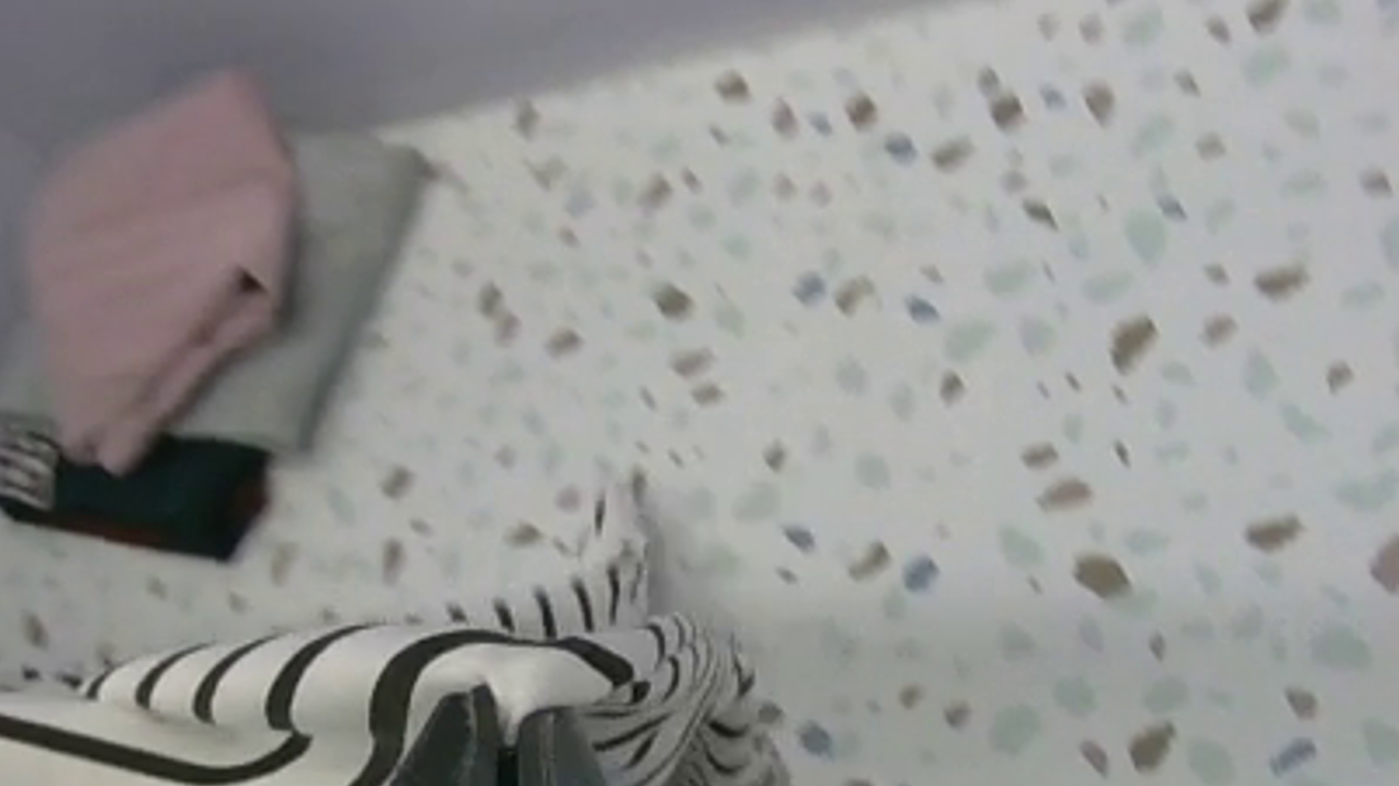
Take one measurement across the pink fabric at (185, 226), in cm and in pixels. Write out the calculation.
Physical size ≈ 19.5 cm
Edge pixels: (45, 363), (280, 135)
Size in the image = √((280 - 45)² + (363 - 135)²) = 327 px
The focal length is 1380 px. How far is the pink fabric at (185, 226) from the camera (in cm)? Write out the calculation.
Distance = focal length · physical size / size in the image = 1380 · 19.5 / 327 = 82.3 cm
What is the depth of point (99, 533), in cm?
83.0
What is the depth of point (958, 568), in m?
0.565
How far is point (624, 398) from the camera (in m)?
0.682
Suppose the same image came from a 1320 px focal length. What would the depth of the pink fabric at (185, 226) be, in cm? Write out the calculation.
Distance = focal length · physical size / size in the image = 1320 · 19.5 / 327 = 78.7 cm
